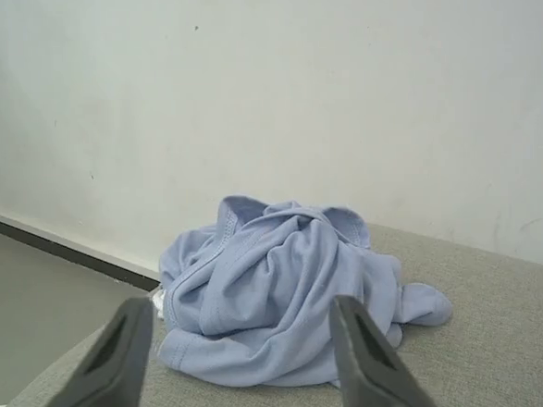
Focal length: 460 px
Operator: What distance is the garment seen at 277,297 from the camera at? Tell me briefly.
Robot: Its depth is about 31.2 centimeters.
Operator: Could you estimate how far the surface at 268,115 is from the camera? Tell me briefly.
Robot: Maybe 77.1 centimeters.
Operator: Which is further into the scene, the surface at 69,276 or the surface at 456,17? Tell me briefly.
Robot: The surface at 69,276 is farther.
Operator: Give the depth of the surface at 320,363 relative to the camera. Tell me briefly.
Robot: Depth: 30.0 centimeters.
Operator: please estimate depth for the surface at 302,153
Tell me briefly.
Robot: That's 76.4 centimeters.
